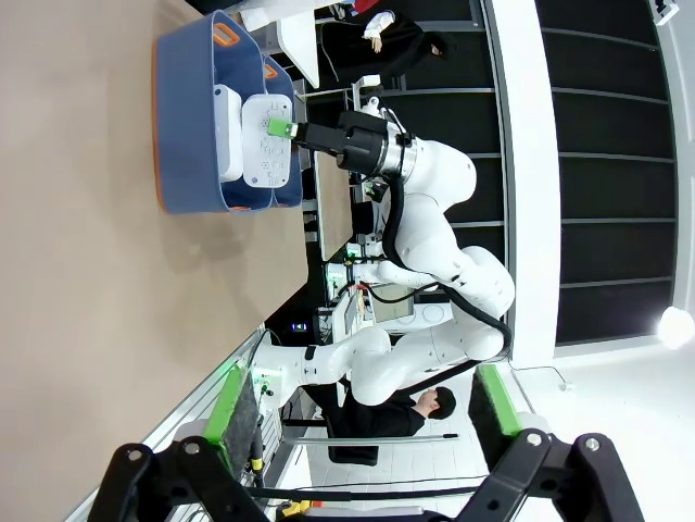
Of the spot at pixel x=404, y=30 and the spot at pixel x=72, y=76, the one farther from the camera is the spot at pixel x=404, y=30.
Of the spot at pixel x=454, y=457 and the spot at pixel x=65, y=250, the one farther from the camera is the spot at pixel x=454, y=457.
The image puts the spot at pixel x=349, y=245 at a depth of 2.77m.
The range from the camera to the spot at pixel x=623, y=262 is 4.02m.
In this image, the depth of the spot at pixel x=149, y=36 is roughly 0.41m.
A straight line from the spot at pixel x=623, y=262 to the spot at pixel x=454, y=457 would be 3.19m long.
